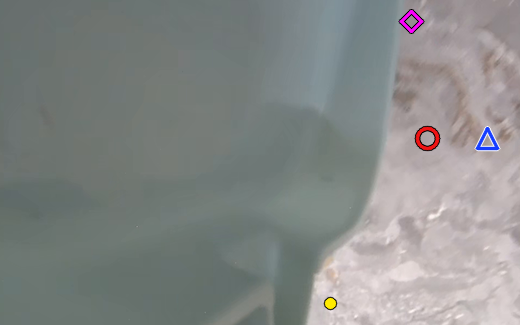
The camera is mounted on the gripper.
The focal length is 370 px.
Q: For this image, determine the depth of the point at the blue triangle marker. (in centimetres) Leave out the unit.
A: 15.4
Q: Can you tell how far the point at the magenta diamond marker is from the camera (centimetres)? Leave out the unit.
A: 13.9
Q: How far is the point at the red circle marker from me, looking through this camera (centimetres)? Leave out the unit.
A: 14.7
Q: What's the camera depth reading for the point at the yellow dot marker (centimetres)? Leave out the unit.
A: 14.7
